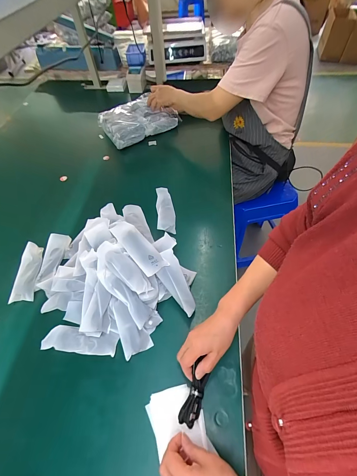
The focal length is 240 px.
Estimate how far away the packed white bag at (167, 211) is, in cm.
69.0
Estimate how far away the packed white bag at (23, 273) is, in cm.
59.7
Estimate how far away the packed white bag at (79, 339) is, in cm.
49.6
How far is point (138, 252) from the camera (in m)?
0.530
